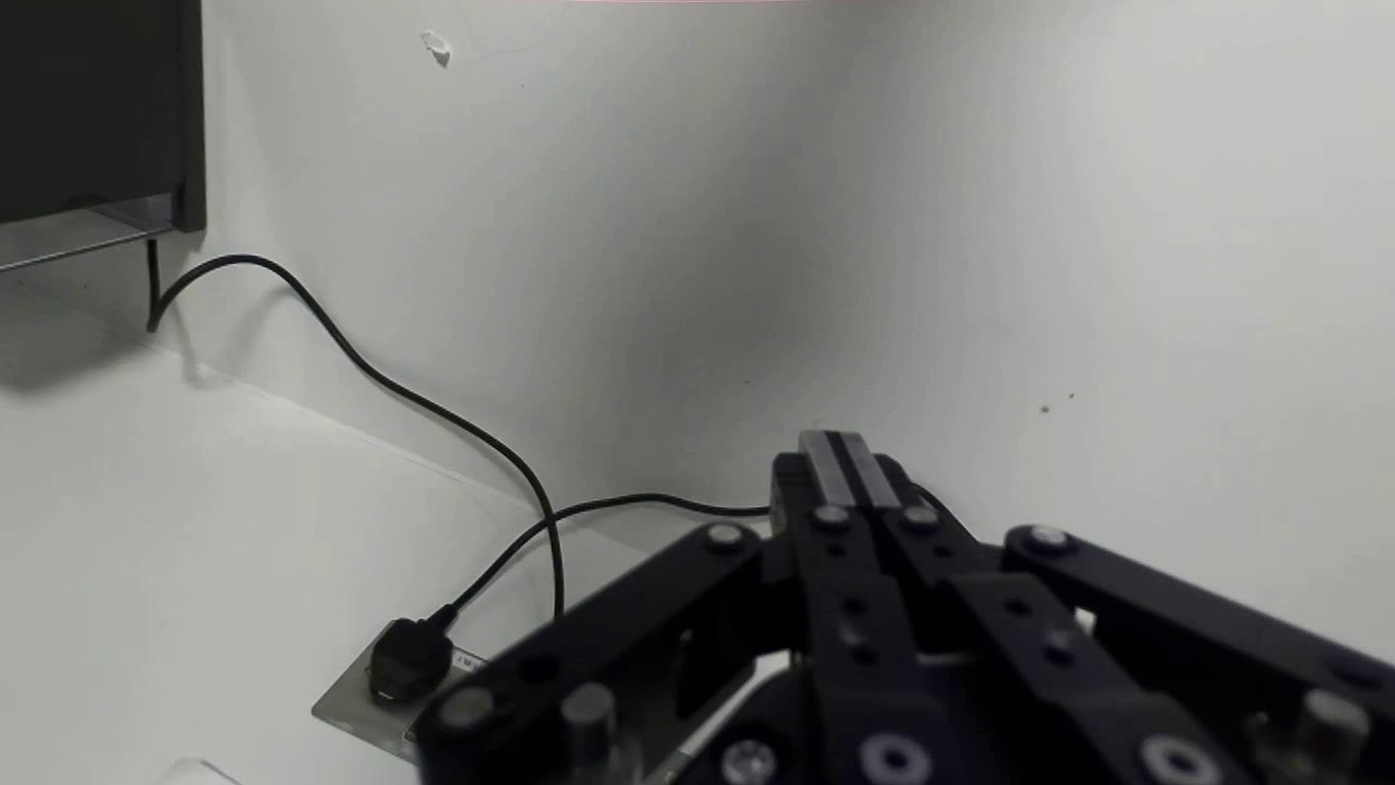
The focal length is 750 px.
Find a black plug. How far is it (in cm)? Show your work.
Location: (409, 663)
Edges: (407, 701), (414, 621)
Size in the image = sqrt((414 - 407)**2 + (701 - 621)**2) = 80 px
Real size ~ 5.0 cm
Depth = focal length * real size / size in the image = 750 * 5.0 / 80 = 46.9 cm
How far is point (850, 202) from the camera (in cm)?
49.1
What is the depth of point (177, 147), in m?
0.585
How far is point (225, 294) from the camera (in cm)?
66.2
